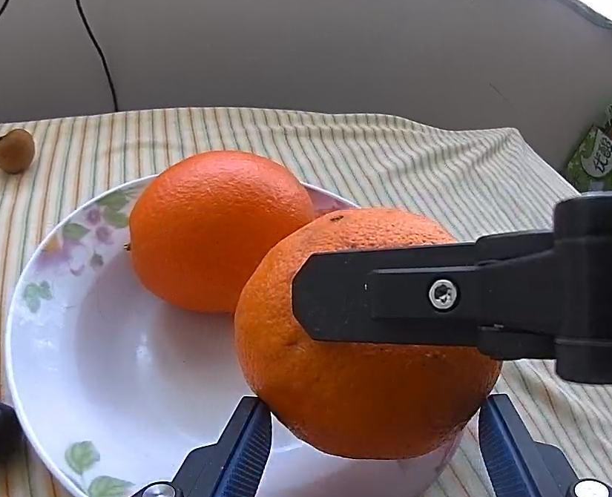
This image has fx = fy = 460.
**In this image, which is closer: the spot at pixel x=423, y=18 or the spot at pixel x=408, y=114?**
The spot at pixel x=423, y=18 is nearer the lens.

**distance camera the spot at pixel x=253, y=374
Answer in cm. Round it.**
Approximately 11 cm.

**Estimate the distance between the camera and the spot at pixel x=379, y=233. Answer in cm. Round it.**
Around 11 cm.

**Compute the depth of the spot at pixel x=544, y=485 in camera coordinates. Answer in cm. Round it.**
The camera is 7 cm from the spot at pixel x=544, y=485.

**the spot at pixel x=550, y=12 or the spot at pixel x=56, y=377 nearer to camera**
The spot at pixel x=56, y=377, it seems.

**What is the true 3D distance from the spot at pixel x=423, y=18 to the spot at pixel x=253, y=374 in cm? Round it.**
Somewhere around 49 cm.

